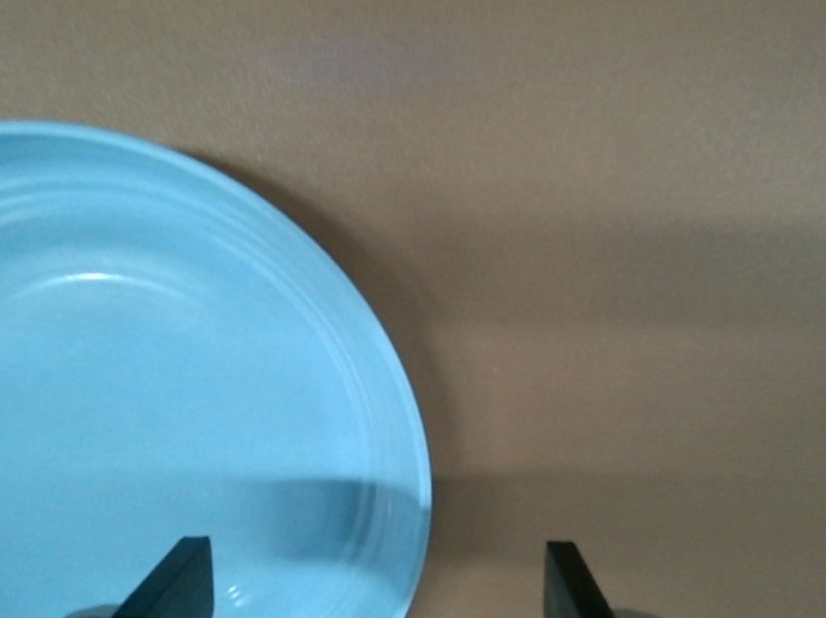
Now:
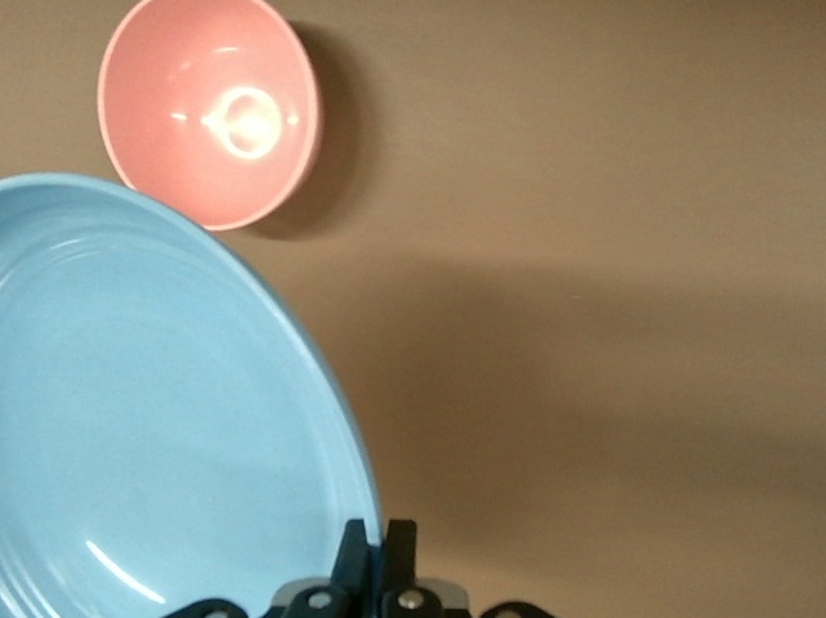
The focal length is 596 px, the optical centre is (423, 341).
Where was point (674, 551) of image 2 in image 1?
out of view
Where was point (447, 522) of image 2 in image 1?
out of view
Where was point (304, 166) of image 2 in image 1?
out of view
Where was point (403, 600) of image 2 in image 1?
on the gripper
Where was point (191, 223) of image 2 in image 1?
moved
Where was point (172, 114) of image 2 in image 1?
out of view
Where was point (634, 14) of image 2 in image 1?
out of view
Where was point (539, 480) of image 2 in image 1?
out of view
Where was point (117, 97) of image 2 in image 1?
out of view
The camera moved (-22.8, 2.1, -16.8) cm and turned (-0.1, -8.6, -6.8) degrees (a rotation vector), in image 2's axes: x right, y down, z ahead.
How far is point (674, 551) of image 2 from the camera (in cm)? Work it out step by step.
In image 1: out of view, so can't triangulate
Estimated depth ~ 39.7 cm
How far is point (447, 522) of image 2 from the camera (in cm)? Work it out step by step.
In image 1: out of view, so can't triangulate
Estimated depth ~ 42.4 cm
